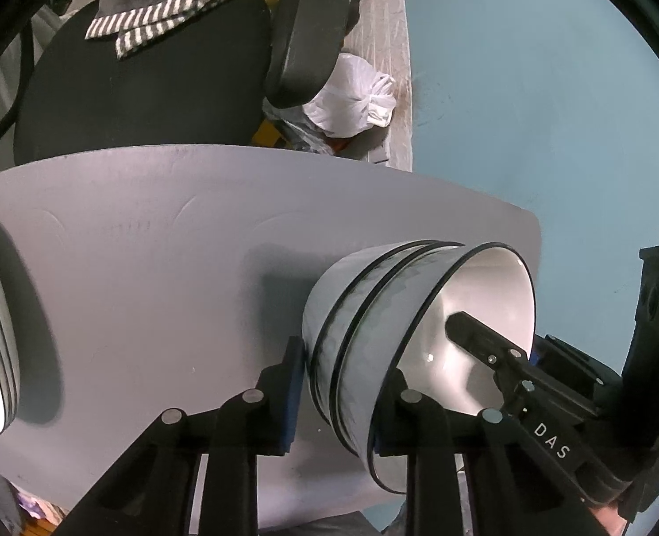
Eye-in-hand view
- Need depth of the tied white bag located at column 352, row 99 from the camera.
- 44.8 centimeters from the camera.
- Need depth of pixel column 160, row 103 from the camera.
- 25.7 centimeters from the camera.
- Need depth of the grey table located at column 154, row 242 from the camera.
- 12.1 centimeters from the camera.
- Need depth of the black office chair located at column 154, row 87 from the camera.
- 24.5 centimeters from the camera.
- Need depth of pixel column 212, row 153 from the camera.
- 12.4 centimeters from the camera.
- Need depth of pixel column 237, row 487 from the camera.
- 4.2 centimeters from the camera.
